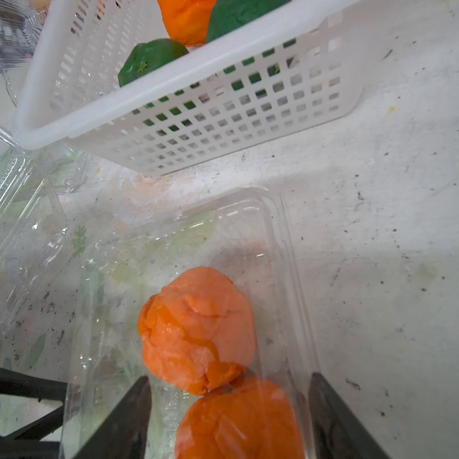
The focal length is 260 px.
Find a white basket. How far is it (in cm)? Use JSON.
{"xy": [225, 104], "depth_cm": 16.4}
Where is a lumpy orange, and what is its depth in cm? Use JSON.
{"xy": [238, 424], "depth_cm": 11.1}
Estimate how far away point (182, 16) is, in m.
0.248
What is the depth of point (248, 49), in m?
0.110
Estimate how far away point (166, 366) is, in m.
0.135
